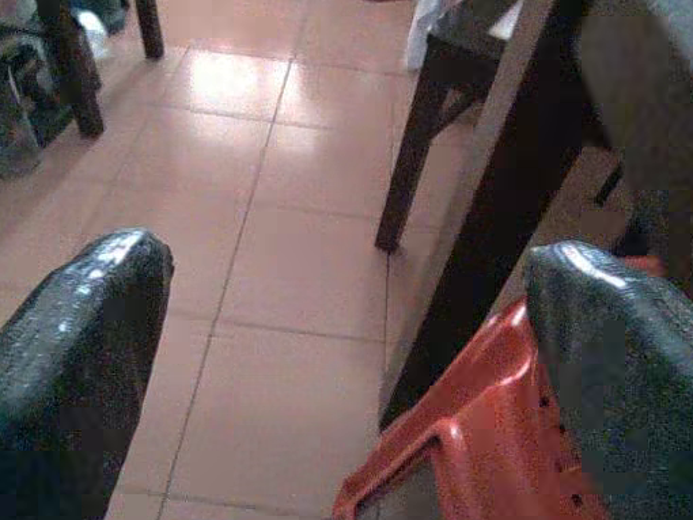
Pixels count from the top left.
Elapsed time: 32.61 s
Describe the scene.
The view looks down at a glossy, pinkish tiled floor between two dark gripper fingers. A red plastic item sits at the lower right, next to dark furniture with straight legs. More dark legs and some clutter are visible at the upper left, and light reflects off the tiles.
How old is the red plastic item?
I can't tell its age from the photo.
I need the actual distance from the orange plastic stool seen at <485, 473> to point <40, 88>, not the on-screen one. Tell me briefly.
About 117.8 cm.
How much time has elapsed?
The elapsed time is 32.61 s.
